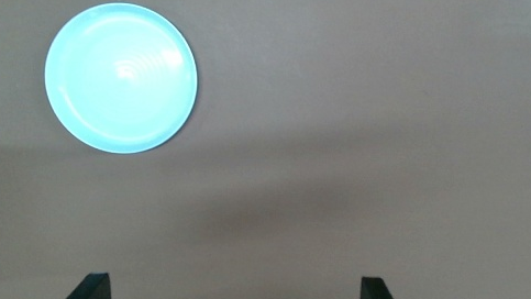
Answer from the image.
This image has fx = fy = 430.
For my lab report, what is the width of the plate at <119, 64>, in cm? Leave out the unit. 18.6
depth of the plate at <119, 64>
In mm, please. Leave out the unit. 535
